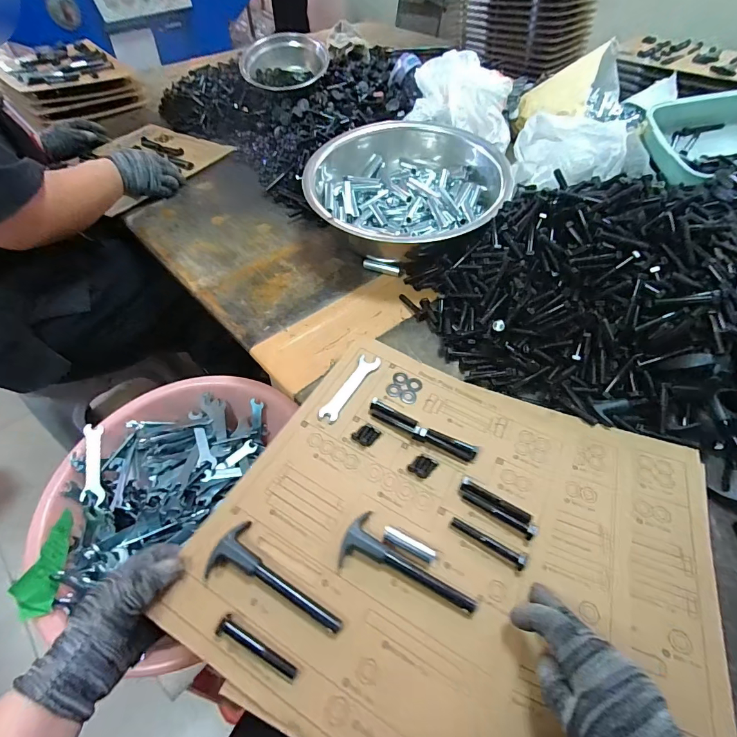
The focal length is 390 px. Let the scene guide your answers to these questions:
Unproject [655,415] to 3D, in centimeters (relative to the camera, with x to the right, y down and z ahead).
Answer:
(34.8, 5.7, 47.9)

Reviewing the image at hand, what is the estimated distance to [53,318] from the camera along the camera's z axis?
2.361ft

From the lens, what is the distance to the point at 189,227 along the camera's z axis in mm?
785

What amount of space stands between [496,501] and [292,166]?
78.6 cm

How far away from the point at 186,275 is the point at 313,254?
0.737 feet

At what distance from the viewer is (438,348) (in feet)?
1.903

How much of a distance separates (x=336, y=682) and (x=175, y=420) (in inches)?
18.57

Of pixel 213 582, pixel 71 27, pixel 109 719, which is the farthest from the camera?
pixel 71 27

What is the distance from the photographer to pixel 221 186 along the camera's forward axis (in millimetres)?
900

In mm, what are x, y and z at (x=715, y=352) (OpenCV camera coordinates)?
(390, -18, 443)

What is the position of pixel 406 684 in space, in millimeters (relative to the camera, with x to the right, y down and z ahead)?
(30, 256, 319)

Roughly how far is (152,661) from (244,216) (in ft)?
2.415

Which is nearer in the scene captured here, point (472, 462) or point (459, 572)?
point (459, 572)

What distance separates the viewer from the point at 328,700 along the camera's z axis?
31.0 cm

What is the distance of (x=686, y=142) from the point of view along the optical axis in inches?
34.19

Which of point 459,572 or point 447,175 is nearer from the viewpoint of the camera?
point 459,572

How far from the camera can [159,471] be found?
574 mm

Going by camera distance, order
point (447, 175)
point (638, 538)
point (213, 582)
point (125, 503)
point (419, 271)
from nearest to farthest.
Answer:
point (213, 582)
point (638, 538)
point (125, 503)
point (419, 271)
point (447, 175)

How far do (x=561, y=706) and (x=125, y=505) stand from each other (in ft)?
1.733

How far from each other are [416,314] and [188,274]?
408 mm

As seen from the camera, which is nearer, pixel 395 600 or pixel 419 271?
pixel 395 600

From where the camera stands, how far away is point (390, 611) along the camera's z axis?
34.9 centimetres

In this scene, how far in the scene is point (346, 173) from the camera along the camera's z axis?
79.0 cm
